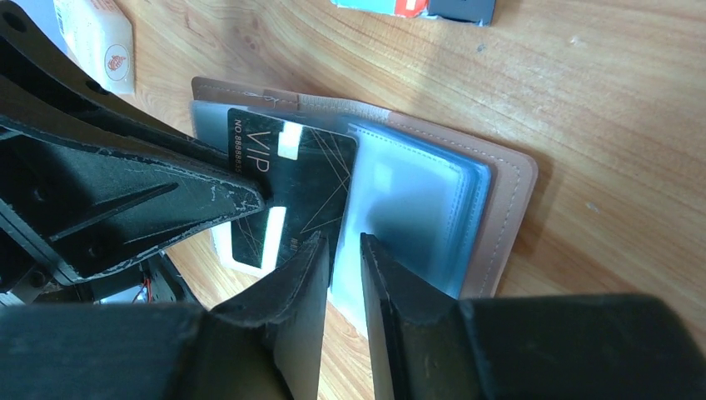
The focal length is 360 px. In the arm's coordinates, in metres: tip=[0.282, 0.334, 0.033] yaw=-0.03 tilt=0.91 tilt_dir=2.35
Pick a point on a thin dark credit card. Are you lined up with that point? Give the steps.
Thin dark credit card: pixel (297, 157)
Where the gripper would land if lowered vertically: (349, 235)
Error right in the picture: about -0.018 m
Error up in the picture: about 0.033 m
Picture right, in the arm's axes = (cos(yaw), sin(yaw)) = (cos(-0.03), sin(-0.03)) = (1.000, -0.030)
Picture up, in the arm's axes = (-sin(yaw), cos(yaw)) = (0.030, 1.000)
Move = error right * picture right + error up * picture up = -0.018 * (1.000, -0.030) + 0.033 * (0.030, 1.000) = (-0.017, 0.034) m
Target = tip + move = (0.282, 0.334) + (-0.017, 0.034) = (0.265, 0.368) m
Length of the move = sqrt((-0.017)^2 + 0.034^2) = 0.038 m
Lined up (within 0.02 m)? 0.038 >= 0.02, so no
